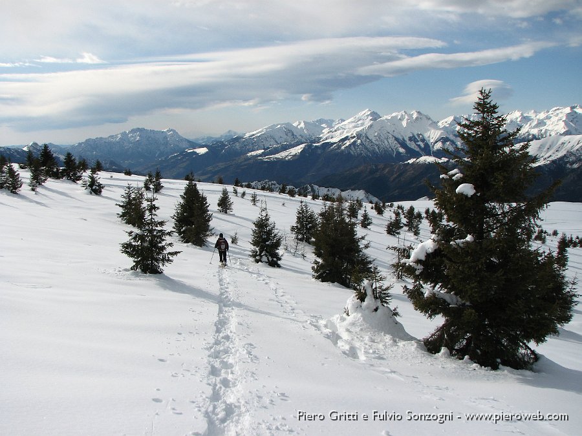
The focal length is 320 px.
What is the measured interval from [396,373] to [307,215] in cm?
3732

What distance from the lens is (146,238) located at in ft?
41.9

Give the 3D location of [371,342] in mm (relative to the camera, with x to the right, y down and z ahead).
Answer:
(2171, 3366, 8719)

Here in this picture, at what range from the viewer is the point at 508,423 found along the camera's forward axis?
5.20 metres

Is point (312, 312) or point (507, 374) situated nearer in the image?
point (507, 374)

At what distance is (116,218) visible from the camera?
3438cm

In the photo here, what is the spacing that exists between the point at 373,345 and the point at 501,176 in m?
5.28

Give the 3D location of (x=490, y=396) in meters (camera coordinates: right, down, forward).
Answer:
(3.78, 3.38, 6.12)

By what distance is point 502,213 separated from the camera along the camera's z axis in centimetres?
823

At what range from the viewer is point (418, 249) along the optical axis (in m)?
8.51

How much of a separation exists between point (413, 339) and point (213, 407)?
22.2 ft

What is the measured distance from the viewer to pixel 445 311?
8.15 metres

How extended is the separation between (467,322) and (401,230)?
218 feet

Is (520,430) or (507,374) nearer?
(520,430)

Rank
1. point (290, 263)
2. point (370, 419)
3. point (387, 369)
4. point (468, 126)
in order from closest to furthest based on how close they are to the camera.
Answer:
point (370, 419), point (387, 369), point (468, 126), point (290, 263)

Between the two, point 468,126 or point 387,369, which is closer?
point 387,369

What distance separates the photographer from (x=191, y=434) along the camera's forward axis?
12.9ft

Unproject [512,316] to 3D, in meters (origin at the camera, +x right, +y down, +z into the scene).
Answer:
(5.09, 2.26, 7.43)

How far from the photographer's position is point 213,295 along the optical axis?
11.8 m

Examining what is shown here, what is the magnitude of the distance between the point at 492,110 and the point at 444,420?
725 centimetres

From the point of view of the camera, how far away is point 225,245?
763 inches

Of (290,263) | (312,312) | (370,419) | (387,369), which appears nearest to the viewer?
(370,419)

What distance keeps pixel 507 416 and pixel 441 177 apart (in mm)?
5700
